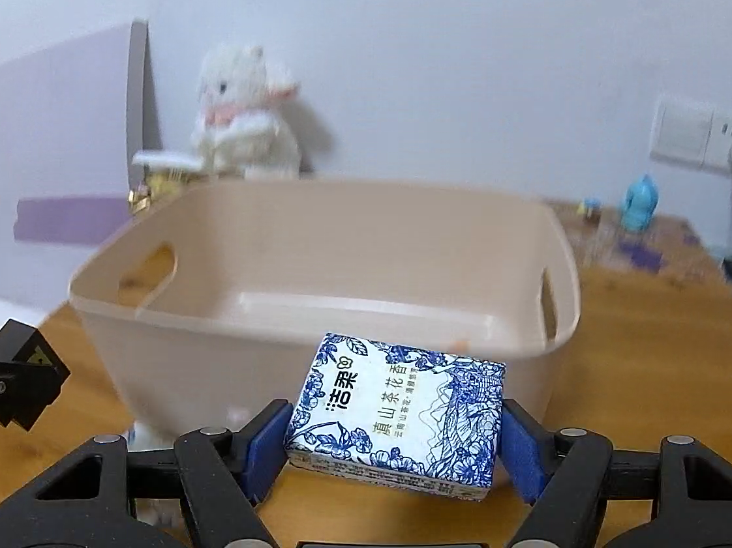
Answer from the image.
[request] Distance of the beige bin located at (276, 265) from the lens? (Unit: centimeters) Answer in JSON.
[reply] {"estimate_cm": 42.4}
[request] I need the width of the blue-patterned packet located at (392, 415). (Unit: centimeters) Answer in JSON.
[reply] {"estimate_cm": 5.4}
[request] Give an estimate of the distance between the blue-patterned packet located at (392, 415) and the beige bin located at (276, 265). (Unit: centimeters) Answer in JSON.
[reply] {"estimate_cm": 32.2}
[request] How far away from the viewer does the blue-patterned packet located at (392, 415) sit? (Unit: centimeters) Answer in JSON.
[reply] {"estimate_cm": 12.6}
